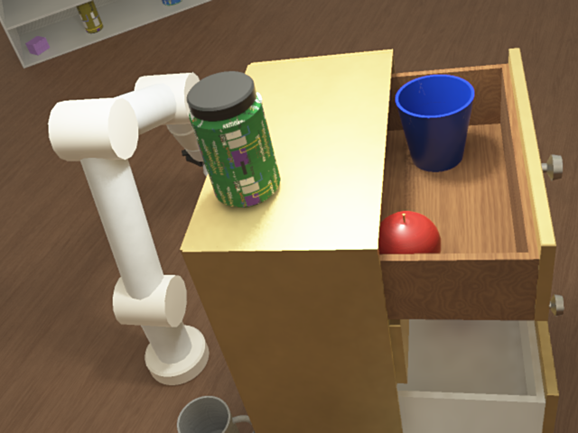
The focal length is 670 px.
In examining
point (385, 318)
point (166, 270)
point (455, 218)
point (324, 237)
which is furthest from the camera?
point (166, 270)

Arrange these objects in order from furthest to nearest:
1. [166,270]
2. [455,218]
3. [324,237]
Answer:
[166,270]
[455,218]
[324,237]

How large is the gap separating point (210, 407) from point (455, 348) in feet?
1.374

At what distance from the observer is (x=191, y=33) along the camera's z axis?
2304 mm

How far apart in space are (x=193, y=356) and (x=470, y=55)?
3.826 ft

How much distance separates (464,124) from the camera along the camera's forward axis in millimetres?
780

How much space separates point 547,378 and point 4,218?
141.6cm

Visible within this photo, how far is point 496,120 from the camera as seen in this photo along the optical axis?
868mm

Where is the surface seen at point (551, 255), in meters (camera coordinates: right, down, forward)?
(0.223, 0.034, 0.581)

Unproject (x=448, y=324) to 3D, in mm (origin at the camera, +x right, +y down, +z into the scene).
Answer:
(219, 148, 931)

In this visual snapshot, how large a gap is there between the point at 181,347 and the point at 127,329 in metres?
0.194

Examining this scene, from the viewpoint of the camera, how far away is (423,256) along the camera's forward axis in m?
0.615

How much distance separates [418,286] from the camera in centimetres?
63.6

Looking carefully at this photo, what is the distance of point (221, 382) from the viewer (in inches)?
47.67

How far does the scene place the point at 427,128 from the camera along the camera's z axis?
2.526 feet

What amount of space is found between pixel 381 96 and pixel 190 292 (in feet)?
2.478

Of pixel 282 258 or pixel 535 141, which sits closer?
pixel 282 258

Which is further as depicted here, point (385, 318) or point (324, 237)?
point (385, 318)

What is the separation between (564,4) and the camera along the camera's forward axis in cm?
197.3

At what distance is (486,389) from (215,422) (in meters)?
0.476

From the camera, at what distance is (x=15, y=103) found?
85.47 inches

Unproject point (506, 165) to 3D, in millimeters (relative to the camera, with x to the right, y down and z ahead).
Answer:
(256, -60, 801)

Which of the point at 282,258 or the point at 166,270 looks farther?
the point at 166,270
